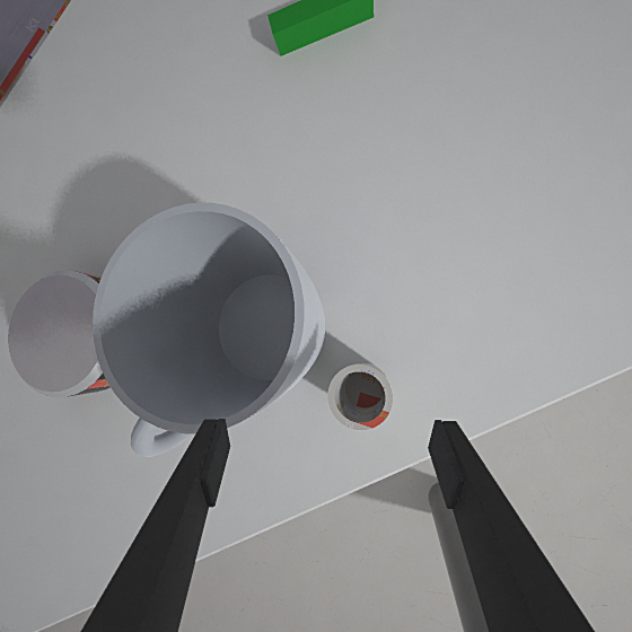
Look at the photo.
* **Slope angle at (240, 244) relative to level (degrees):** 86 degrees
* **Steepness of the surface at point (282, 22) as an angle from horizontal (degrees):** 1 degree
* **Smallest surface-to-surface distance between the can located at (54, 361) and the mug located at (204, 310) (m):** 0.050 meters
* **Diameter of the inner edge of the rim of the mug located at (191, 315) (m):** 0.087 meters
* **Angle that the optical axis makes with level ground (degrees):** 78 degrees
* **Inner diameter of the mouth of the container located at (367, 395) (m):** 0.026 meters
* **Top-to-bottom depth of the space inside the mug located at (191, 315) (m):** 0.093 meters
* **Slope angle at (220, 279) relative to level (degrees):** 82 degrees
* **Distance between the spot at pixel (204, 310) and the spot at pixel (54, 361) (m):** 0.104 meters
